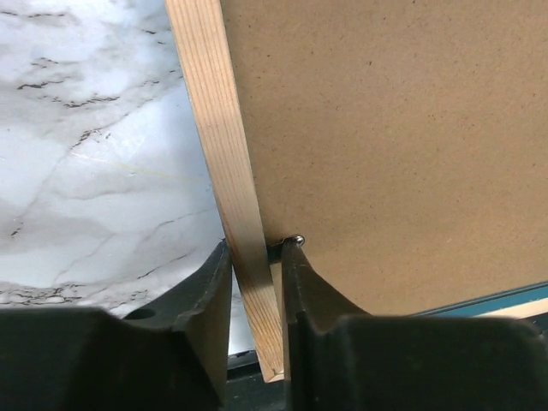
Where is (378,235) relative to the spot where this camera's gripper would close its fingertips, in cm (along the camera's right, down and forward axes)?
(5.5, -0.7, 1.1)

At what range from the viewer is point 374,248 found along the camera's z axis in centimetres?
16.4

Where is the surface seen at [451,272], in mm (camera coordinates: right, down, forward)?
(97, 35, 183)

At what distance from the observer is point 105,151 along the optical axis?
0.402ft

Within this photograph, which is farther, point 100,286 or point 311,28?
point 100,286

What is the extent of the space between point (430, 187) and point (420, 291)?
67 millimetres

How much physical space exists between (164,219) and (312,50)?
0.088 meters

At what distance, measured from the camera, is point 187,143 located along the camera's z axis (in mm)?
127

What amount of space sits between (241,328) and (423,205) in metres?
0.117

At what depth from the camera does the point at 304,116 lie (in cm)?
12.4

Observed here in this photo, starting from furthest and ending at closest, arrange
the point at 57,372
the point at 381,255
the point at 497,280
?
the point at 497,280, the point at 381,255, the point at 57,372

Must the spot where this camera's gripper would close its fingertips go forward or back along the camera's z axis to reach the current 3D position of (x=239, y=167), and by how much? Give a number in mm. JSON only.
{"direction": "back", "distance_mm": 31}

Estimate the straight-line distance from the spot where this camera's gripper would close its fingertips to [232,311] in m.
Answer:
0.048

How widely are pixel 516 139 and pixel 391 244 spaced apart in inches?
2.80

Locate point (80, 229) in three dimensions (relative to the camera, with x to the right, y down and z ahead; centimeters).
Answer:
(-8.1, 0.8, 13.8)

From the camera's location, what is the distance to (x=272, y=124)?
12.4 cm

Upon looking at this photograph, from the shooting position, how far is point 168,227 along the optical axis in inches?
5.69

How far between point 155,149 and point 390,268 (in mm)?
127

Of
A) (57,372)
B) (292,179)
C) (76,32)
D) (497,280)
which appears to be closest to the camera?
(57,372)

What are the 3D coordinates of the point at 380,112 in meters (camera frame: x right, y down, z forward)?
(0.040, -0.037, 0.129)

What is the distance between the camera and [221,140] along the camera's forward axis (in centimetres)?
11.2

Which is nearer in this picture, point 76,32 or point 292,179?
point 76,32

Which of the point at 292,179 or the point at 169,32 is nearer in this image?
the point at 169,32

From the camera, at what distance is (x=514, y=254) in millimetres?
185

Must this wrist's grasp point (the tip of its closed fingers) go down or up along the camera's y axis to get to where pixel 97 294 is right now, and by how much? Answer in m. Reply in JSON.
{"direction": "down", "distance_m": 0.021}

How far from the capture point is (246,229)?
130 millimetres

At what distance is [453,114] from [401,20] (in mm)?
45
